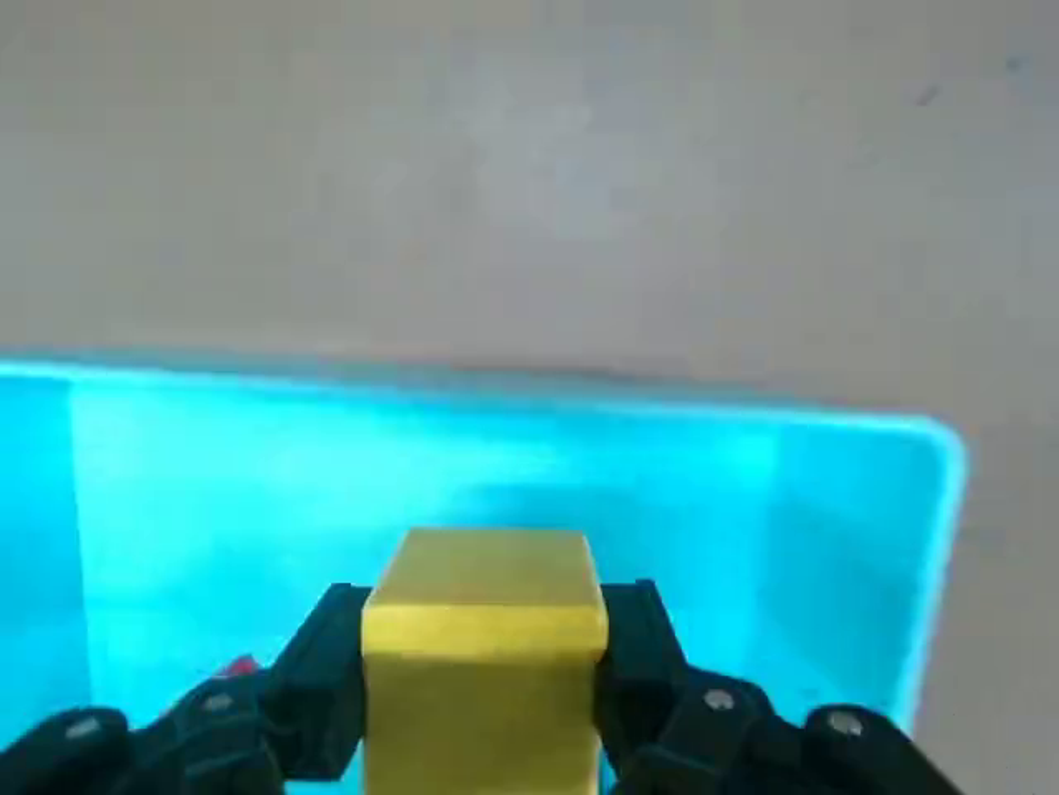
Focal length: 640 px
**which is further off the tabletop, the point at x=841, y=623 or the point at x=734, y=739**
point at x=734, y=739

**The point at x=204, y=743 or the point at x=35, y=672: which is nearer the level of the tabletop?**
point at x=35, y=672

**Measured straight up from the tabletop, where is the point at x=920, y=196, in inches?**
0.0

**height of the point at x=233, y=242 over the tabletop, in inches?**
0.0

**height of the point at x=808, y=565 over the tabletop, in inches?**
1.6

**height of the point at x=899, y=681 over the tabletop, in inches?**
3.9

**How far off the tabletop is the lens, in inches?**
10.4

